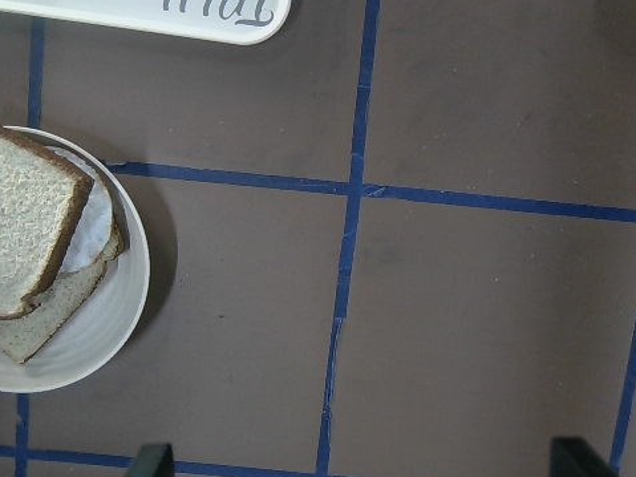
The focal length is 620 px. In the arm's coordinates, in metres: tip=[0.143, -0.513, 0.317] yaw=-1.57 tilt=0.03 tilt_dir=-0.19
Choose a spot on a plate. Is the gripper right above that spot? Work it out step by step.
Plate: pixel (98, 330)
Going straight down, the gripper lands at: (326, 271)
Gap right in the picture: about -0.179 m
Gap up in the picture: about -0.041 m
Picture right, in the arm's axes = (cos(yaw), sin(yaw)) = (cos(-1.57), sin(-1.57)) = (0.001, -1.000)
Picture up, in the arm's axes = (-sin(yaw), cos(yaw)) = (1.000, 0.001)
Move = gap right * picture right + gap up * picture up = -0.179 * (0.001, -1.000) + (-0.041) * (1.000, 0.001) = (-0.041, 0.179) m
New position = tip + move = (0.143, -0.513) + (-0.041, 0.179) = (0.102, -0.334) m
Distance to move = sqrt((-0.041)^2 + 0.179^2) = 0.184 m
Lined up (within 0.02 m)? 0.184 >= 0.02, so no
